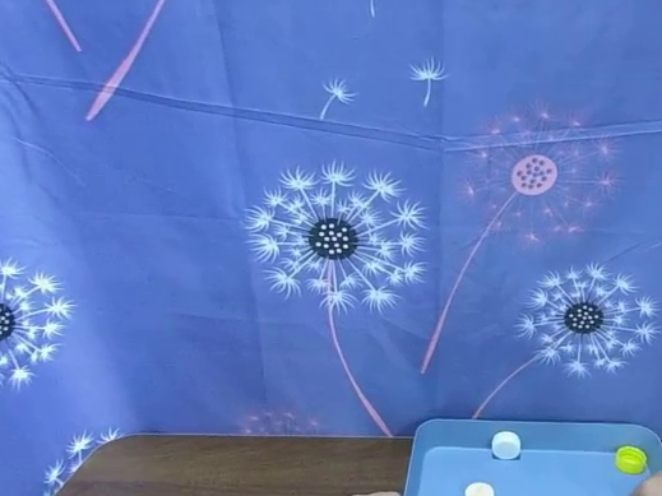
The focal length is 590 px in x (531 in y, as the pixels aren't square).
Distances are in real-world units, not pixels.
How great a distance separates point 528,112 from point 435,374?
0.33 metres

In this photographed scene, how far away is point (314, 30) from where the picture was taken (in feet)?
1.76

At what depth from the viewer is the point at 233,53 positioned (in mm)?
559

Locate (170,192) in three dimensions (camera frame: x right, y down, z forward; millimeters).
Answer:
(-153, -58, 628)

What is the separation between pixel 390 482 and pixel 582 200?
39.5 cm

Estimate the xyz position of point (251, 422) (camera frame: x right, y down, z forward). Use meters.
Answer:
(-0.094, 0.235, 0.735)

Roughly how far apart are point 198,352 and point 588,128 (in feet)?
1.61

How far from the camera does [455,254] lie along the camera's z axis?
23.08 inches

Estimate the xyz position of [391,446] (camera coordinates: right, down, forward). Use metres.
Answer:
(0.070, 0.261, 0.686)

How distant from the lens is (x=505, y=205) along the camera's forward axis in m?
0.56

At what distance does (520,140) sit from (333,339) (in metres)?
0.31

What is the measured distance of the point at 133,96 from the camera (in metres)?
0.59

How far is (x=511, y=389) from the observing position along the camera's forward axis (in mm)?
646

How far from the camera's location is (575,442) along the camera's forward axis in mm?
628

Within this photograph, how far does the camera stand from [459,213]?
56.6 cm

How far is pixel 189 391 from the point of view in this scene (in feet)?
2.39

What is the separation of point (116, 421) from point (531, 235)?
1.847 feet

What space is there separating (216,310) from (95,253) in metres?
0.14
